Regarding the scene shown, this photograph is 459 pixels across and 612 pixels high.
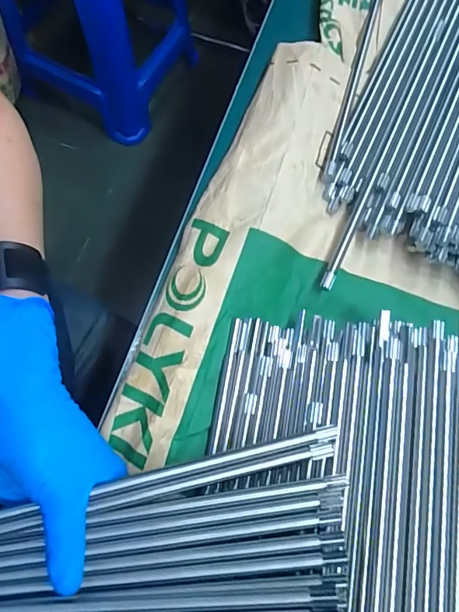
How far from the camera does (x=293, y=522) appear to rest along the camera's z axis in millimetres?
245

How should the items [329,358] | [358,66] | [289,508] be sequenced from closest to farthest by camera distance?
[289,508] → [329,358] → [358,66]

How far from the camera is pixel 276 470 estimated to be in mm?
261

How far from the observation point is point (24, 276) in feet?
0.936

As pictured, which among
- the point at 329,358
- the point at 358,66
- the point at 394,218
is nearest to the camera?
the point at 329,358

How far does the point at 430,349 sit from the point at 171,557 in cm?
19.7

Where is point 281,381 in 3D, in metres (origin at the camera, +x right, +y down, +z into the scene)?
(0.034, 0.050, 0.300)

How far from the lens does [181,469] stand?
0.862 ft

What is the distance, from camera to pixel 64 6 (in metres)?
1.146

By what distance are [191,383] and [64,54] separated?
1312 mm

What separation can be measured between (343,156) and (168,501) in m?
0.278

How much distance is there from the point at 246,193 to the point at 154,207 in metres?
1.009

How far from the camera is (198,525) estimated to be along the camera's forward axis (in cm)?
25.4

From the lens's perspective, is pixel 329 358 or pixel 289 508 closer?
pixel 289 508

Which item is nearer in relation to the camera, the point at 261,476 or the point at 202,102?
the point at 261,476

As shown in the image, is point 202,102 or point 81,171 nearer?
point 81,171

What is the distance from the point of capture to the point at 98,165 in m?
1.261

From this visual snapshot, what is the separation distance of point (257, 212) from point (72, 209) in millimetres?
1065

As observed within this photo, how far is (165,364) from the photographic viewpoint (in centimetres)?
30.4

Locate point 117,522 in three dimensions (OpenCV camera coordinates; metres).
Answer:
(-0.064, 0.122, 0.262)

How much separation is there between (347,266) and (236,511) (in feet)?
0.629

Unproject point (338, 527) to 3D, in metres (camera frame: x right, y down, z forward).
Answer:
(0.057, 0.115, 0.240)

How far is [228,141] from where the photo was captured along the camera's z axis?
1.226 ft
